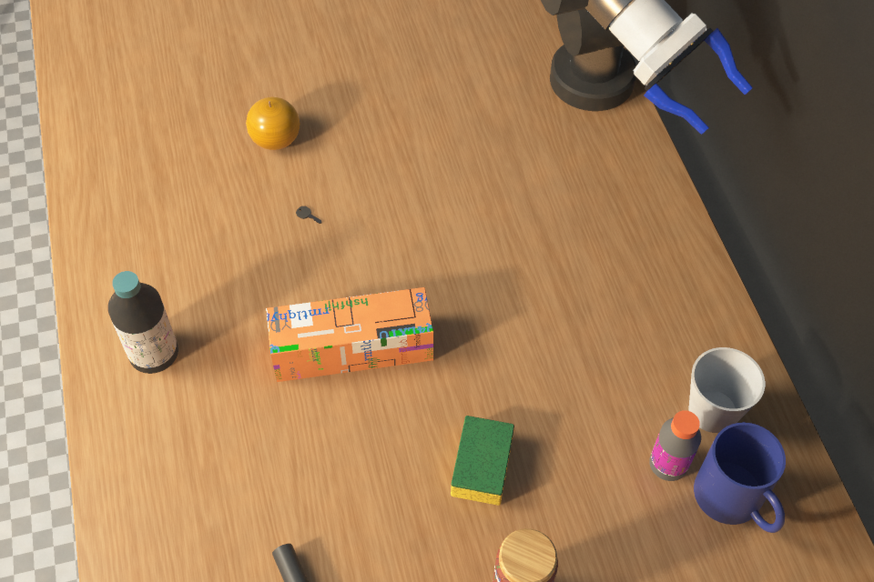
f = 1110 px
the mug at pixel (x=746, y=466) range from camera ... 1.34 m
farther object (the point at (x=286, y=298) | the point at (x=866, y=8)) ... the point at (x=286, y=298)
depth to the bottle at pixel (x=675, y=446) ... 1.27 m
line length the bottle at pixel (x=675, y=446) to the mug at pixel (x=746, y=466) ... 0.12 m
nearer item, the point at (x=731, y=494) vs the point at (x=340, y=84) ... the point at (x=731, y=494)
measured distance the point at (x=866, y=8) to the sponge at pixel (x=482, y=460) ... 0.65 m
nearer to lens (the point at (x=18, y=539) / the point at (x=681, y=395)) ... the point at (x=681, y=395)
